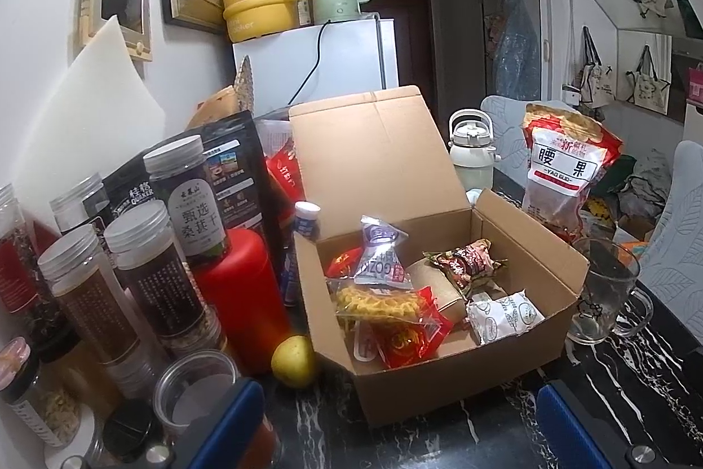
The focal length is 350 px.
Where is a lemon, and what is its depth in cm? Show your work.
Location: (293, 351)
Endpoints: (293, 334), (293, 389)
Apparent size = 389 - 334 = 55 px
Actual size: about 5.8 cm
Depth = focal length * actual size / apparent size = 350 * 5.8 / 55 = 36.9 cm
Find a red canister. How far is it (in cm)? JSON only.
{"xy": [244, 295], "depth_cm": 32.2}
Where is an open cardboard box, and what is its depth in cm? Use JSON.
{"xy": [467, 380], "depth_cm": 31.5}
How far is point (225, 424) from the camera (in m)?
0.083
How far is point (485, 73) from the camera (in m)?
2.725
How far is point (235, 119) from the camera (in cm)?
36.9
